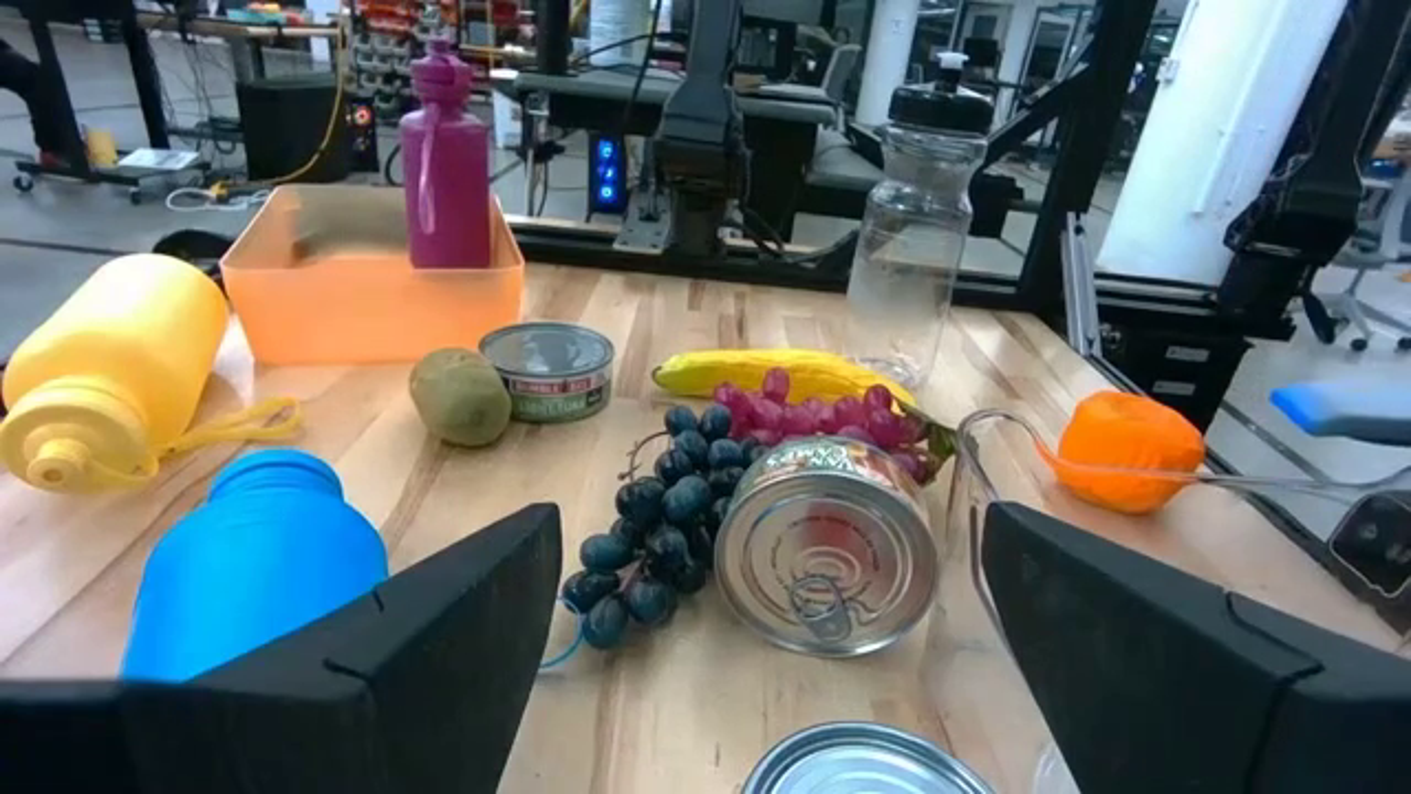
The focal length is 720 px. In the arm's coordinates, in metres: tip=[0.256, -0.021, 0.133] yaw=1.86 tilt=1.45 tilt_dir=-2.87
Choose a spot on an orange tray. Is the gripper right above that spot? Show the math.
Orange tray: pixel (371, 298)
Where the gripper would land: below the image
Offset right in the image: about -0.223 m
Offset up in the image: about 0.358 m
Image right, in the arm's axes = (cos(yaw), sin(yaw)) = (cos(1.86), sin(1.86)) = (-0.285, 0.958)
Image up, in the arm's axes = (-sin(yaw), cos(yaw)) = (-0.958, -0.285)
Move = offset right * image right + offset up * image up = -0.223 * (-0.285, 0.958) + 0.358 * (-0.958, -0.285) = (-0.279, -0.316) m
Target = tip + move = (0.256, -0.021) + (-0.279, -0.316) = (-0.023, -0.337) m
Distance to move = sqrt((-0.279)^2 + (-0.316)^2) = 0.422 m
Lined up (within 0.02 m)? 0.422 >= 0.02, so no
